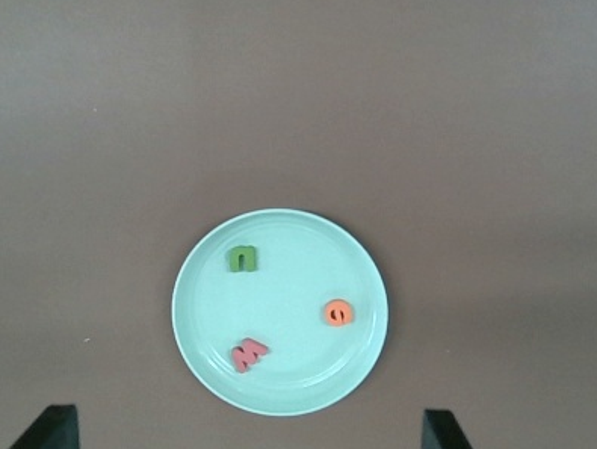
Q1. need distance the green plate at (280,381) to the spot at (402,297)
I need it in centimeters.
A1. 14.4 centimetres.

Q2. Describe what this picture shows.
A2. A pale turquoise plate holding three small letter-shaped pieces, one green, one orange and one red, sits on a plain brownish surface, with two dark gripper tips at the bottom edge.

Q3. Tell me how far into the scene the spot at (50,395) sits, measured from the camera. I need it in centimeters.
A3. 59.1 centimetres.

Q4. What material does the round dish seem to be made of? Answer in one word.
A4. Plastic

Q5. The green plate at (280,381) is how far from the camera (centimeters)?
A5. 57.3 centimetres.

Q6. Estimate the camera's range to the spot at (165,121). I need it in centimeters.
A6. 53.5 centimetres.

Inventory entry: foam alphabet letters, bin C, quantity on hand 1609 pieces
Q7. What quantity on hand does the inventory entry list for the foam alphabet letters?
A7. 1609 pieces

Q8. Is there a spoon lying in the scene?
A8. No, there isn't.

